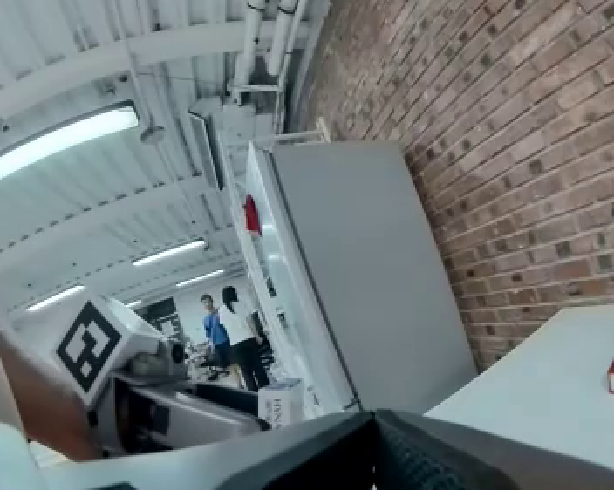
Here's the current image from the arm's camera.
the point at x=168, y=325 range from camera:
4.52 m.
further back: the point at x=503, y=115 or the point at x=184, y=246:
The point at x=184, y=246.
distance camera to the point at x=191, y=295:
4.66 m.
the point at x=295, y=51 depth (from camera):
1.79 m.
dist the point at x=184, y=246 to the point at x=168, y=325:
1.40 m.
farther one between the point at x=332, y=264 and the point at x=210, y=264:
The point at x=210, y=264.
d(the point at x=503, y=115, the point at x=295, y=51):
1.70 m.
